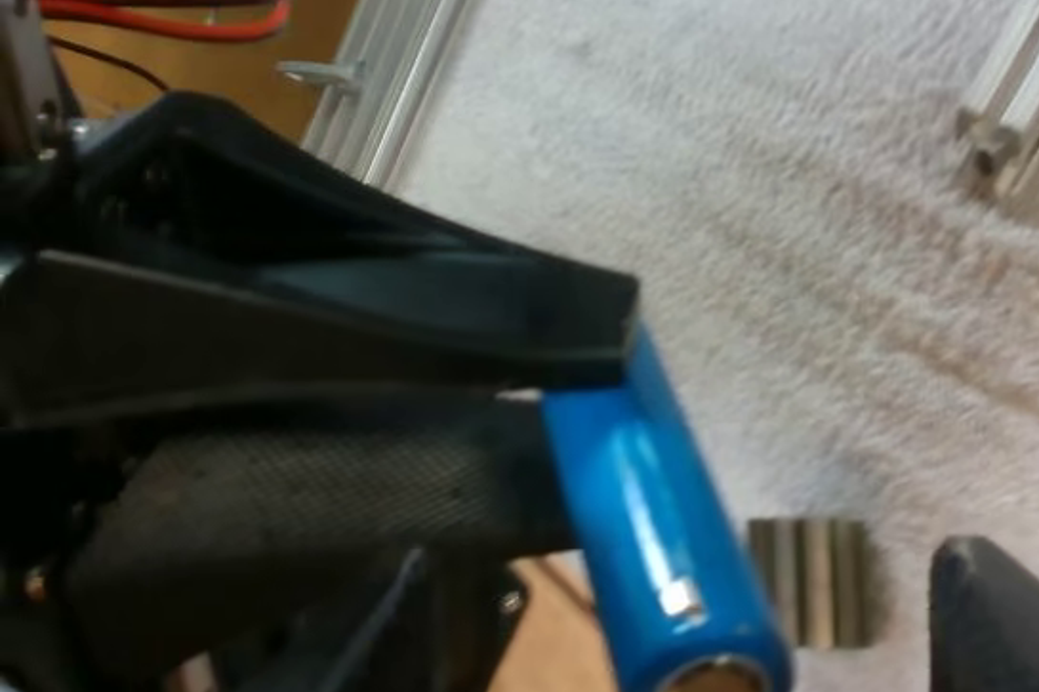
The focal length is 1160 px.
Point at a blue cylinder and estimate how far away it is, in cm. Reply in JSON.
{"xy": [689, 622], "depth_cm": 11.2}
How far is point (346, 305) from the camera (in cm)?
13.9
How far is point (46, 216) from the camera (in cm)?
13.9
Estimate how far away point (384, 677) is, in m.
0.094
